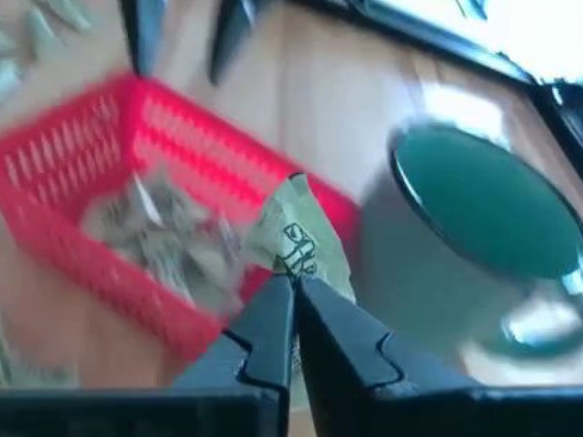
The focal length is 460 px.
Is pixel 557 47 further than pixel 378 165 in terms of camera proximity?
Yes

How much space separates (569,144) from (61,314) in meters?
0.57

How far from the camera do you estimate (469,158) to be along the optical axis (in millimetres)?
269

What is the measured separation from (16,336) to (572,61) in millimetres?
4521

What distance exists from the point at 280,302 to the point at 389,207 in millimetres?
136

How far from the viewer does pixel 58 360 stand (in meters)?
0.19

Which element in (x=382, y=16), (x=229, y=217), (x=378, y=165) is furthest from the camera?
(x=382, y=16)

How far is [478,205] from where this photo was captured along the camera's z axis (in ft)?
0.90

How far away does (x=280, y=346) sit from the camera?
0.07 meters

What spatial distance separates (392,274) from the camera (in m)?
0.22

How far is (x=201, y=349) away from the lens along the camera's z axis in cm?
19.4

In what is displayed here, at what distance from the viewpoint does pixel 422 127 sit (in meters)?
0.25

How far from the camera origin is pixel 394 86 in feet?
1.64

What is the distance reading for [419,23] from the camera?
1.980ft

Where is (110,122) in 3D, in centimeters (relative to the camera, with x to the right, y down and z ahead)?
(-10.1, -5.3, 24.9)

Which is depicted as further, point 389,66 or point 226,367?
point 389,66

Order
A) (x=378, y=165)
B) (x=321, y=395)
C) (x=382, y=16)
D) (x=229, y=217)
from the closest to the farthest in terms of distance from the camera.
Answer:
(x=321, y=395) < (x=229, y=217) < (x=378, y=165) < (x=382, y=16)

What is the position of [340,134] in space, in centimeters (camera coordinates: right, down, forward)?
(4.1, -7.2, 39.8)

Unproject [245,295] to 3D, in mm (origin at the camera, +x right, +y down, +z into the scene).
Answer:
(-24, 40, 236)

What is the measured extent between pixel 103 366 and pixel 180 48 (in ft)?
0.95

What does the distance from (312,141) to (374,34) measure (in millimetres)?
276

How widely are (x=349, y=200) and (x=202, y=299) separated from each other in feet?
0.30

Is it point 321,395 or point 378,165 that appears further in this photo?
point 378,165
